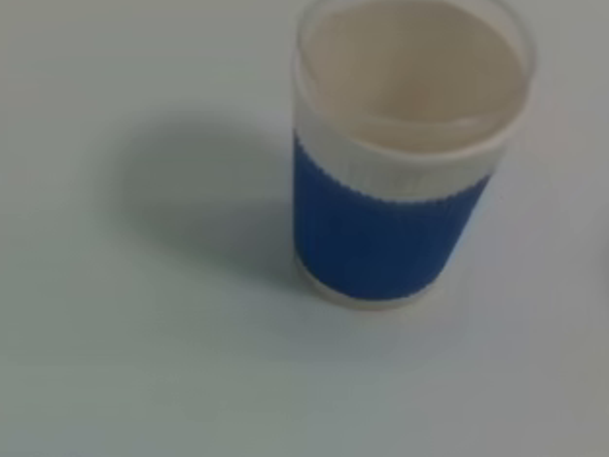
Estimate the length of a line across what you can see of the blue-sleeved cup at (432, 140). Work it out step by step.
Real span ≈ 6.1 cm
Endpoints: (296, 140), (508, 140)
Span in pixels = 508 - 296 = 212 px
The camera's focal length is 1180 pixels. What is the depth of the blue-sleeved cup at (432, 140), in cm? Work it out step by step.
Depth = focal length * real span / span in pixels = 1180 * 6.1 / 212 = 34.0 cm
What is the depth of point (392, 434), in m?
0.387
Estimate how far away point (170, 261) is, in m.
0.426
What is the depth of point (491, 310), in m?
0.413
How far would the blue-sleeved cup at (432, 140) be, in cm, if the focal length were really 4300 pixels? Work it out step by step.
Depth = focal length * real span / span in pixels = 4300 * 6.1 / 212 = 123.7 cm
